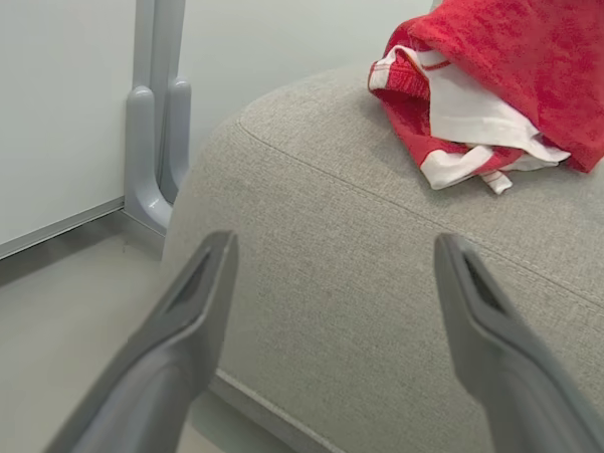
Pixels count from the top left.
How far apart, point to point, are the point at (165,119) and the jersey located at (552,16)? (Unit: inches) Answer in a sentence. As the crow flies, the point at (165,119) to the jersey located at (552,16) is 20.0 in.
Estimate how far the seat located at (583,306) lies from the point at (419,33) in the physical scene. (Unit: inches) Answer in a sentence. The seat located at (583,306) lies at a distance from the point at (419,33) of about 8.3 in.
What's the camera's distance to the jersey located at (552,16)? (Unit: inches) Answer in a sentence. The z-distance from the camera to the jersey located at (552,16) is 12.6 in.
